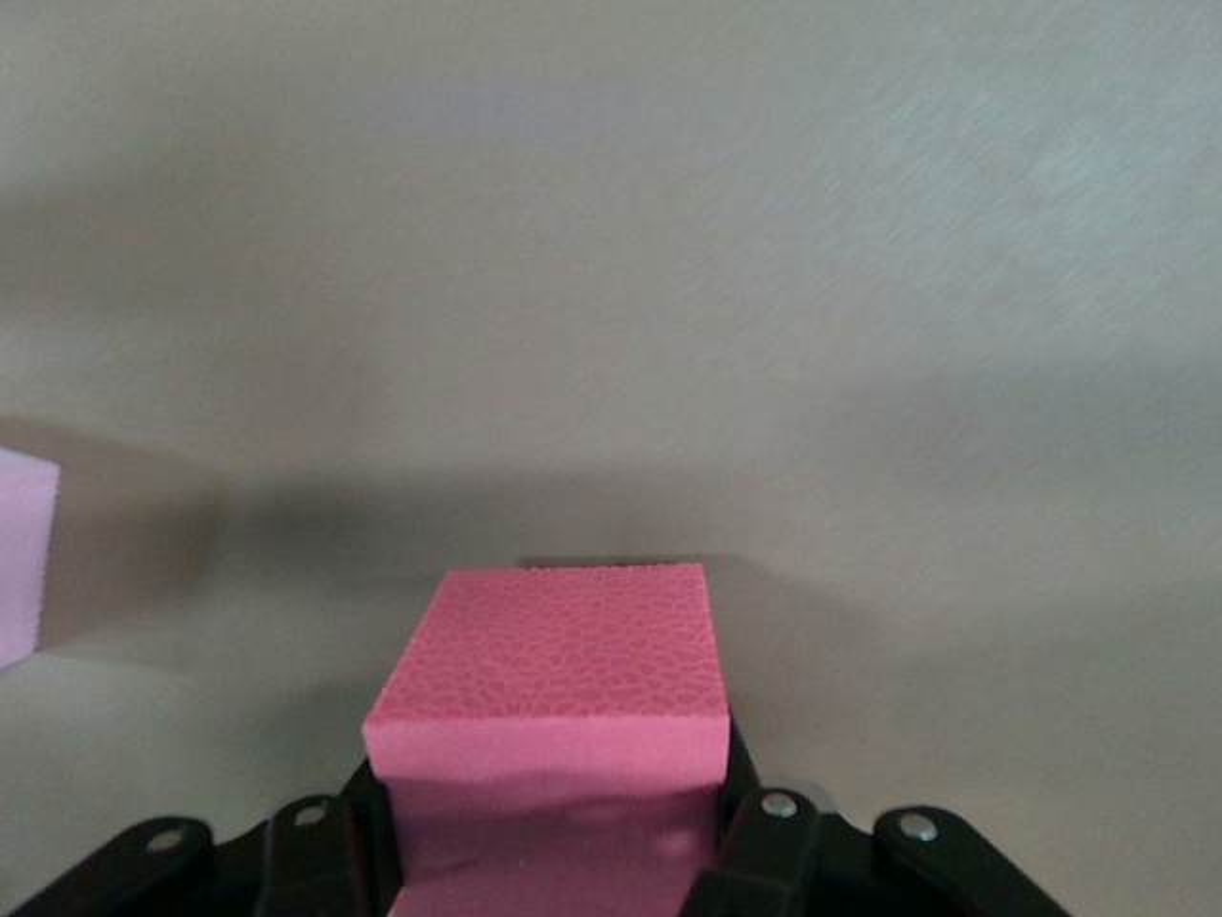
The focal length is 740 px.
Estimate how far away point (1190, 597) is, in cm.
17.5
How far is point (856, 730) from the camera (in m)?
0.190
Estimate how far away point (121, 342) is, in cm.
20.2
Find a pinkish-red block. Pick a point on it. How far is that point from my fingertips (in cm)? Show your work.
Where the fingertips would meet: at (566, 730), depth ≈ 16.4 cm
Pinkish-red block: at (548, 721), depth ≈ 11.5 cm
Ahead = object depth - fingertip depth = 11.5 - 16.4 = -4.9 cm
Right of the fingertips ≈ 0.0 cm
Down from the fingertips ≈ -1.9 cm
Distance = sqrt(ahead^2 + right^2 + down^2) = sqrt((-4.9)^2 + 0.0^2 + (-1.9)^2) = 5.3 cm
